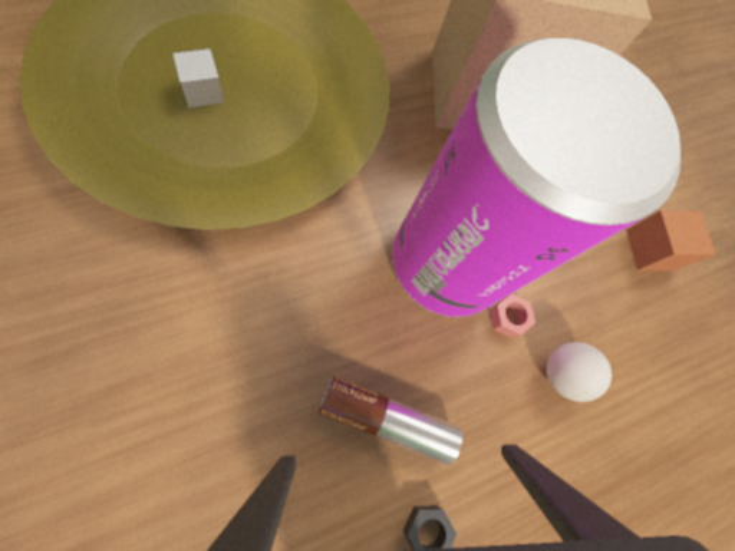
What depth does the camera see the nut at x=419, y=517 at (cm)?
18.2
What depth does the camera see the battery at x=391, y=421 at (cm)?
18.6
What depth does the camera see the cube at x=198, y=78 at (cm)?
22.1
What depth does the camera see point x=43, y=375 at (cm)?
18.5
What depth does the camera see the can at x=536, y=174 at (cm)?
11.2
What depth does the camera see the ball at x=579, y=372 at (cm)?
19.9
